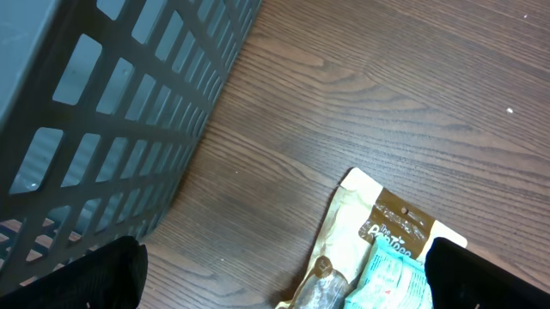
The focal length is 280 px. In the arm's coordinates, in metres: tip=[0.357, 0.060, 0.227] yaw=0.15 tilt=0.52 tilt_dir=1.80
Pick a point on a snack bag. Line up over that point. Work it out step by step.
Snack bag: at (369, 215)
Spot straight below the gripper: (284, 195)
Gap right in the picture ≈ 0.095 m
Gap up in the picture ≈ -0.019 m
Picture right, in the arm's axes = (cos(yaw), sin(yaw)) = (cos(0.15), sin(0.15)) = (0.989, 0.149)
Picture up, in the arm's axes = (-sin(yaw), cos(yaw)) = (-0.149, 0.989)
Move = gap right × picture right + gap up × picture up = 0.095 × (0.989, 0.149) + (-0.019) × (-0.149, 0.989) = (0.097, -0.005) m
New position = tip + move = (0.357, 0.060) + (0.097, -0.005) = (0.454, 0.055) m
Length of the move = √(0.097² + (-0.005)²) = 0.097 m
Lined up to begin with (within 0.02 m)? 0.097 ≥ 0.02, so no
